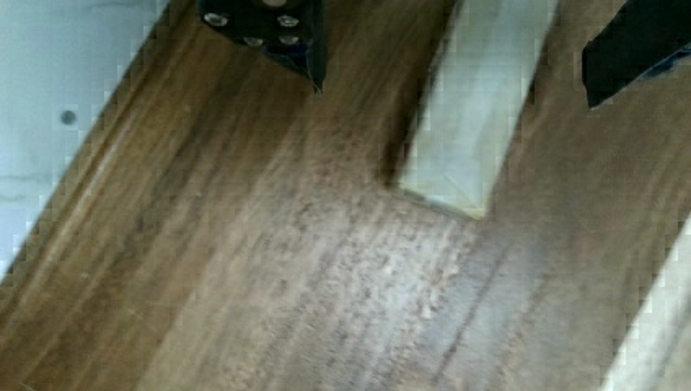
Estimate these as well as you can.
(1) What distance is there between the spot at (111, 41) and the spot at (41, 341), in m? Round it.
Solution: 0.12
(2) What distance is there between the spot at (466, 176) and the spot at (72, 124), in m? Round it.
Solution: 0.16
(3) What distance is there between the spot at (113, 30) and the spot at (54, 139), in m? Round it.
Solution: 0.05
